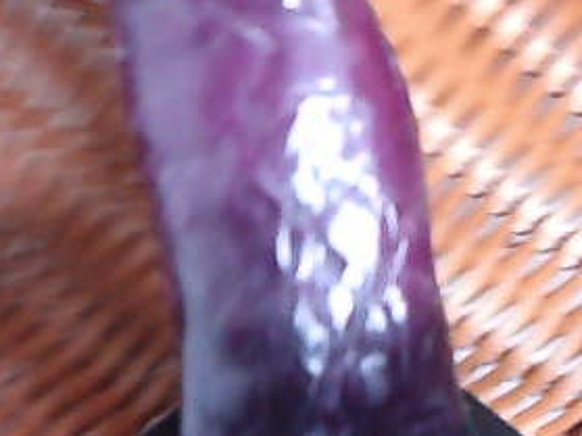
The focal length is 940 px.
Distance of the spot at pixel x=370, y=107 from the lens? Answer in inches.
Roughly 3.8 inches from the viewpoint.
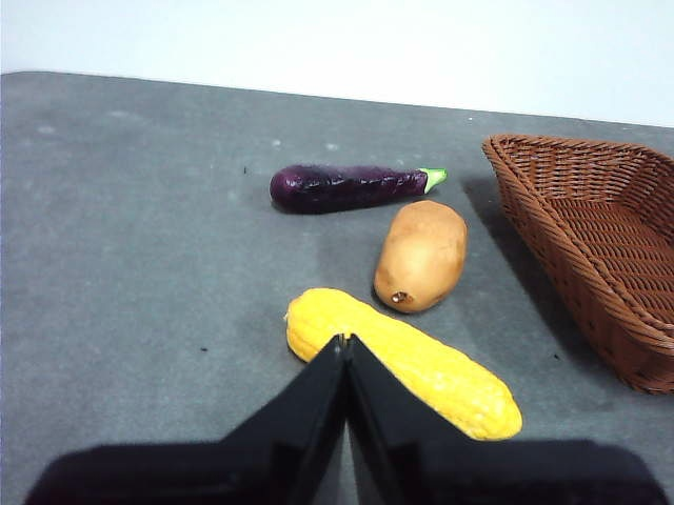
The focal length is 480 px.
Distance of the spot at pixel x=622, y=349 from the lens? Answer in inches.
Roughly 10.7 inches from the viewpoint.
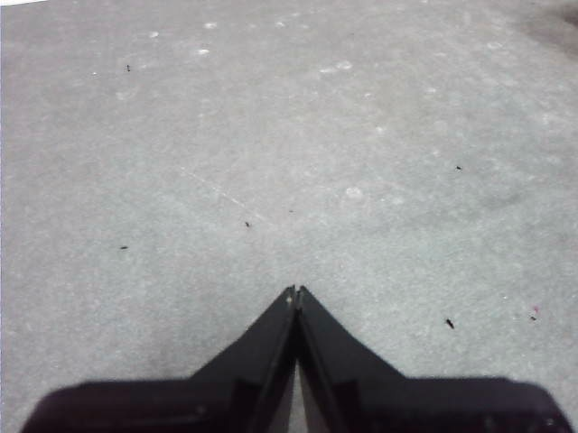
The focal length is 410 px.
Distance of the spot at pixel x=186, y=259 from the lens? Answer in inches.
Roughly 9.0 inches from the viewpoint.
